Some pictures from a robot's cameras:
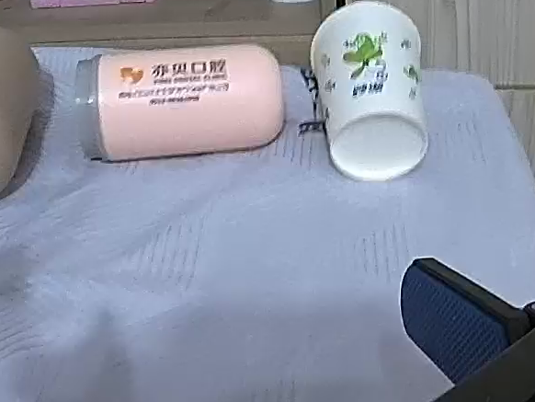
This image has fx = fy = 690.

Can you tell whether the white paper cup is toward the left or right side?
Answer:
right
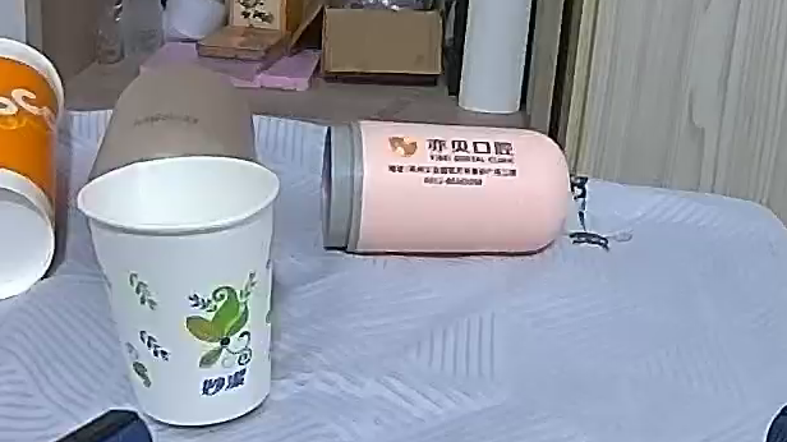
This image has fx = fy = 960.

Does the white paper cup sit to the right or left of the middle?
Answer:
left
